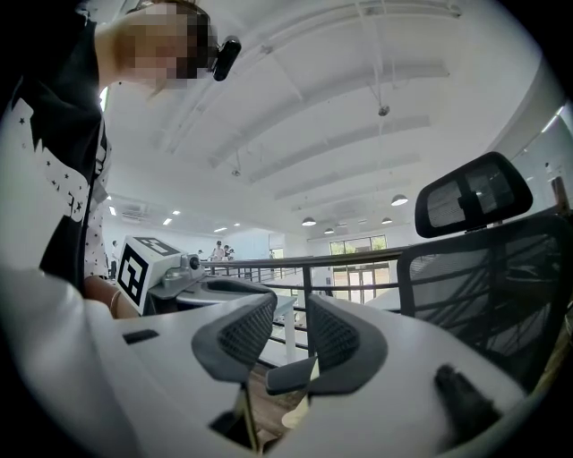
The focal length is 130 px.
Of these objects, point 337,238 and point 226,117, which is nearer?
point 226,117

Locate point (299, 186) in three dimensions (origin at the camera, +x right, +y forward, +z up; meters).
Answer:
(0.283, 4.882, 1.535)

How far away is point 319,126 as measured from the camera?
2511 millimetres

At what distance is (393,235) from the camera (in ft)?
16.622

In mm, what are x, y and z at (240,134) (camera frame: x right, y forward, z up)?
(-1104, 2430, 1992)

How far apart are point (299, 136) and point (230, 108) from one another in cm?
160.6

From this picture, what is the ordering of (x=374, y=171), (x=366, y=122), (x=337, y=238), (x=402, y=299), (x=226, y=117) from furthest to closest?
1. (x=337, y=238)
2. (x=374, y=171)
3. (x=366, y=122)
4. (x=226, y=117)
5. (x=402, y=299)

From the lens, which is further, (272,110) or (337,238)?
(337,238)

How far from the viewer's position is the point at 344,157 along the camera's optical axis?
135.66 inches

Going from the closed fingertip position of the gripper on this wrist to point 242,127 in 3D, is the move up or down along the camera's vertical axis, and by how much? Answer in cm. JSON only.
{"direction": "up", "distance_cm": 211.1}

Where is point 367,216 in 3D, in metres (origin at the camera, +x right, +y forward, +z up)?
(3.365, 5.504, 0.510)

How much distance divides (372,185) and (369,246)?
105.04 inches

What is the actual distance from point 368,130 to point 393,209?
391.2 cm

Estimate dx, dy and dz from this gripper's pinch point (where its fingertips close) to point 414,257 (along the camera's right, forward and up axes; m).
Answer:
(0.416, 0.241, -0.046)

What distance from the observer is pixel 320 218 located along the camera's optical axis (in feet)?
20.521

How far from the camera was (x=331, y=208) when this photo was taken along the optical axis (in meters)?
5.957

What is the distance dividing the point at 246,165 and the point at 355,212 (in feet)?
15.762

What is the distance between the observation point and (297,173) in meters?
4.122

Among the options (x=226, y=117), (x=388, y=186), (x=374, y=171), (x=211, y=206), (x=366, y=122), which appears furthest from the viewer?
(x=388, y=186)

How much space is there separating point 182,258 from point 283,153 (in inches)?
148.62

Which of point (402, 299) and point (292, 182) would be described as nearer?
point (402, 299)

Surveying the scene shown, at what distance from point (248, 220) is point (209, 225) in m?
2.163

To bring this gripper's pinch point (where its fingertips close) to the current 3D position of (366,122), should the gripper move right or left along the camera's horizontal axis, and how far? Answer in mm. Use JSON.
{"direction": "right", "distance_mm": 1686}

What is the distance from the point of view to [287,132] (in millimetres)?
2641

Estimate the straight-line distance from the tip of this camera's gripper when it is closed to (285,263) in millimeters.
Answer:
1014

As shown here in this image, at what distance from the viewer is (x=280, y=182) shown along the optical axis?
15.107ft

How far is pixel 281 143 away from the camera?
2953 mm
